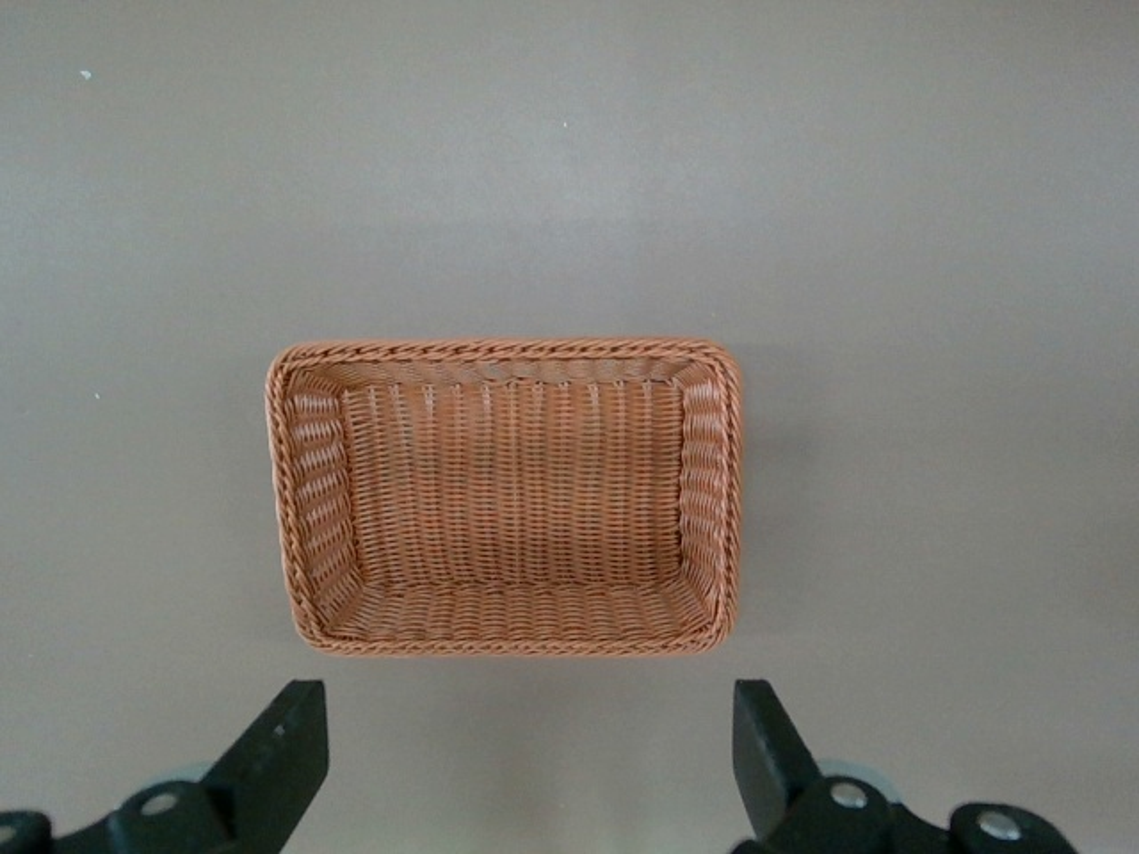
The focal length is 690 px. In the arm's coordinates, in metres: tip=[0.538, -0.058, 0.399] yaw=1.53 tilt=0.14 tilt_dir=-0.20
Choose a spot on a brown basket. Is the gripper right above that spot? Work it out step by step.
Brown basket: pixel (497, 353)
Going straight down, the gripper lands at: (572, 402)
Error right in the picture ≈ -0.049 m
Error up in the picture ≈ 0.046 m
Picture right, in the arm's axes = (cos(yaw), sin(yaw)) = (cos(1.53), sin(1.53)) = (0.041, 0.999)
Picture up, in the arm's axes = (-sin(yaw), cos(yaw)) = (-0.999, 0.041)
Move = error right × picture right + error up × picture up = -0.049 × (0.041, 0.999) + 0.046 × (-0.999, 0.041) = (-0.048, -0.047) m
New position = tip + move = (0.538, -0.058) + (-0.048, -0.047) = (0.490, -0.105) m
Length of the move = √((-0.048)² + (-0.047)²) = 0.067 m
Lined up (within 0.02 m)? 0.067 ≥ 0.02, so no
